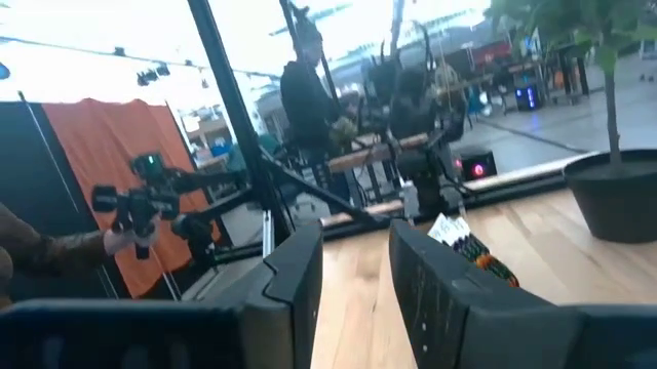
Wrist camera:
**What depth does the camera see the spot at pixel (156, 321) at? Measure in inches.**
1.3 inches, roughly.

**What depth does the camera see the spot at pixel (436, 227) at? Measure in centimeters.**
The depth is 51.2 centimeters.

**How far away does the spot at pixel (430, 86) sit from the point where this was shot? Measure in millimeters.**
590 millimeters.

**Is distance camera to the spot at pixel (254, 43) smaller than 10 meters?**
yes

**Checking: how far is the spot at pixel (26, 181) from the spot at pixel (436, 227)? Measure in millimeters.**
It's about 2506 millimeters.

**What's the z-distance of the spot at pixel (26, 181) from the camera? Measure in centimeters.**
201.2 centimeters.

